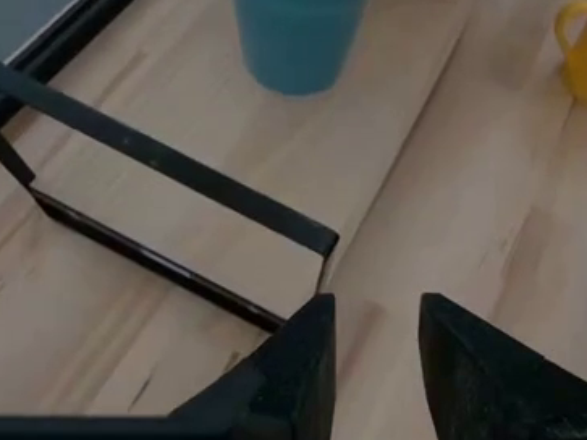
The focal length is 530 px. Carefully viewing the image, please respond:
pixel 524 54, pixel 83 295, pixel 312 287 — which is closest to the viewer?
pixel 312 287

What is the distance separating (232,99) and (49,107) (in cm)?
18.4

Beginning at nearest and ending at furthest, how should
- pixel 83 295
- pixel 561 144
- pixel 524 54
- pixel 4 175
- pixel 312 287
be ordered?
pixel 312 287
pixel 83 295
pixel 4 175
pixel 561 144
pixel 524 54

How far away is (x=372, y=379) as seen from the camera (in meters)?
0.345

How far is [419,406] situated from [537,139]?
0.253 meters

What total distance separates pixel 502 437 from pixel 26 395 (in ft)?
1.104

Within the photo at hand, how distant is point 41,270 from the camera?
0.366 meters

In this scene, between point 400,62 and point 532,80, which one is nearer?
point 400,62

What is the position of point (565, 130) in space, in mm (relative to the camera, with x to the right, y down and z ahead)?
(241, -80, 446)

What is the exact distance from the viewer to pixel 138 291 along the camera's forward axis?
0.362 m

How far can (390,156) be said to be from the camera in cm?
36.8

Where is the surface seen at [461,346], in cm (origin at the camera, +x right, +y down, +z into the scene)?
(2.6, 1.9, 7.8)

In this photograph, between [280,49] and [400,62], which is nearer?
[280,49]

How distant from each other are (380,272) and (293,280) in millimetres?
83

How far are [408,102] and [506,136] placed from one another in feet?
0.360

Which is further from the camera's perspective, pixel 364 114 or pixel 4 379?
pixel 364 114

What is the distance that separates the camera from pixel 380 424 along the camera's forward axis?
0.332m

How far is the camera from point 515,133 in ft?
1.444

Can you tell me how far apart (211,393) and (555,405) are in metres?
0.042

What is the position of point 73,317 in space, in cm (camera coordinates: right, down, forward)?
(-14.3, 6.4, 35.3)

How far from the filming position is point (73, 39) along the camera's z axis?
436mm

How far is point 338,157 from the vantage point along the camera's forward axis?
36.5 cm

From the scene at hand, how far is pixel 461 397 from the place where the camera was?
7.9 cm
